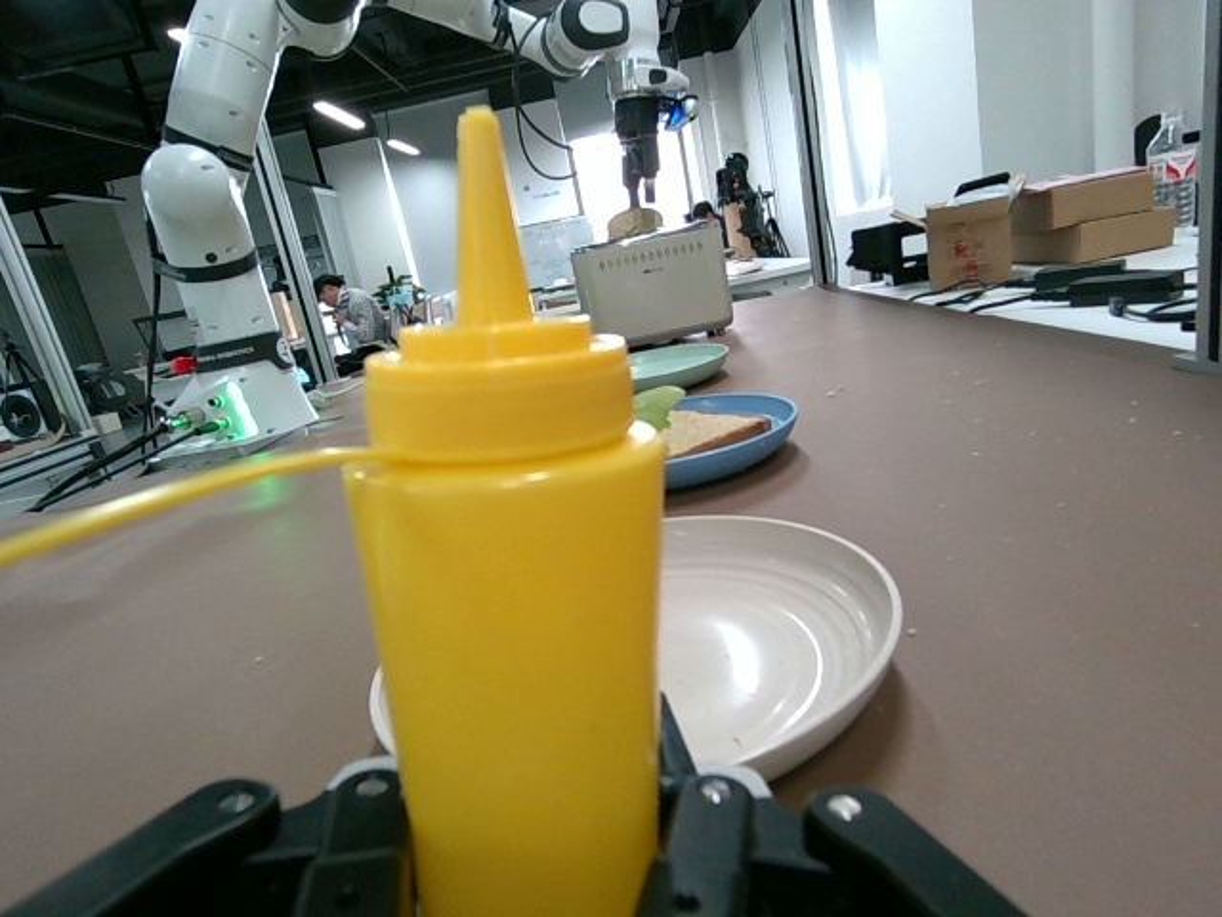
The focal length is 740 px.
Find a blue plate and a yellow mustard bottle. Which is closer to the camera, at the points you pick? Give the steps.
Blue plate: at (718, 463), depth ≈ 48.8 cm
Yellow mustard bottle: at (510, 526), depth ≈ 8.6 cm
Depths: 8.6 < 48.8
Answer: yellow mustard bottle
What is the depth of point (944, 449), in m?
0.476
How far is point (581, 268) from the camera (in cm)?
118.6
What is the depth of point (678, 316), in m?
1.222
